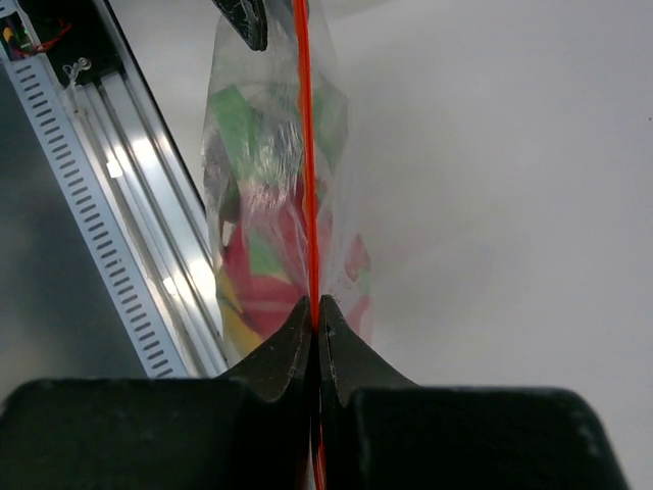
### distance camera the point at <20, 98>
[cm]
43.7

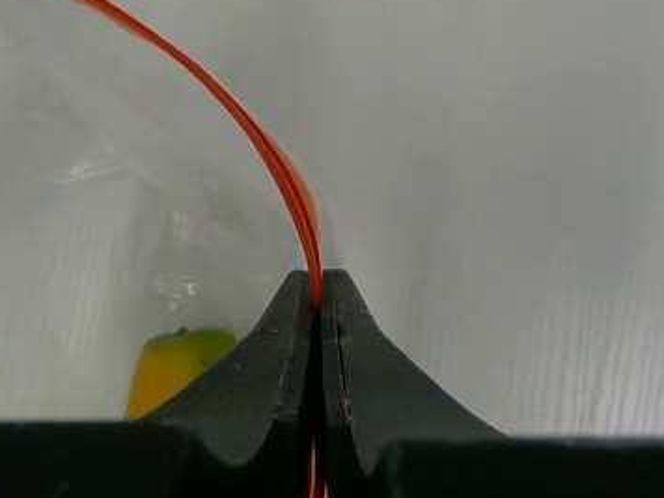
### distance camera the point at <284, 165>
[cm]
35.4

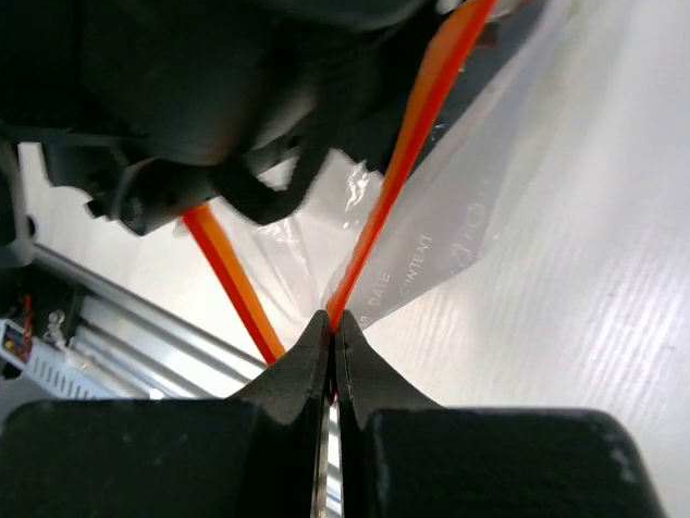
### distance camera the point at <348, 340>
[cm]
11.2

